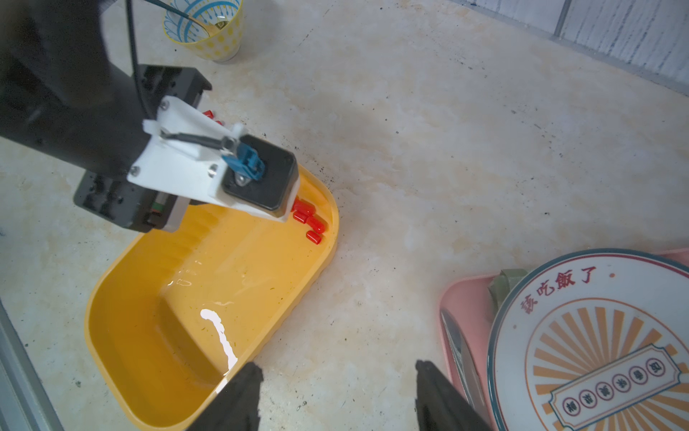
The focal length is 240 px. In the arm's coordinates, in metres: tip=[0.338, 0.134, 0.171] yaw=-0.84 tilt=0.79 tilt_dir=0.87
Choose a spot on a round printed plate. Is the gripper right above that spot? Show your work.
Round printed plate: at (597, 335)
Going straight down, the gripper lands at: (363, 333)
Error right in the picture ≈ 0.199 m
Error up in the picture ≈ 0.003 m
Picture right, in the arm's axes = (cos(yaw), sin(yaw)) = (cos(-0.84), sin(-0.84)) = (0.667, -0.745)
Picture up, in the arm's axes = (-sin(yaw), cos(yaw)) = (0.745, 0.667)
Move = error right × picture right + error up × picture up = 0.199 × (0.667, -0.745) + 0.003 × (0.745, 0.667) = (0.135, -0.146) m
New position = tip + move = (0.338, 0.134) + (0.135, -0.146) = (0.473, -0.012) m
Distance to move = √(0.135² + (-0.146)²) = 0.199 m
Lined up (within 0.02 m)? 0.199 ≥ 0.02, so no
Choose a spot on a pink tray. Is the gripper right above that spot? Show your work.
Pink tray: at (470, 305)
Going straight down, the gripper lands at: (363, 333)
Error right in the picture ≈ 0.105 m
Error up in the picture ≈ 0.026 m
Picture right, in the arm's axes = (cos(yaw), sin(yaw)) = (cos(-0.84), sin(-0.84)) = (0.667, -0.745)
Picture up, in the arm's axes = (-sin(yaw), cos(yaw)) = (0.745, 0.667)
Move = error right × picture right + error up × picture up = 0.105 × (0.667, -0.745) + 0.026 × (0.745, 0.667) = (0.089, -0.061) m
New position = tip + move = (0.338, 0.134) + (0.089, -0.061) = (0.427, 0.073) m
Distance to move = √(0.089² + (-0.061)²) = 0.108 m
Lined up (within 0.02 m)? 0.108 ≥ 0.02, so no
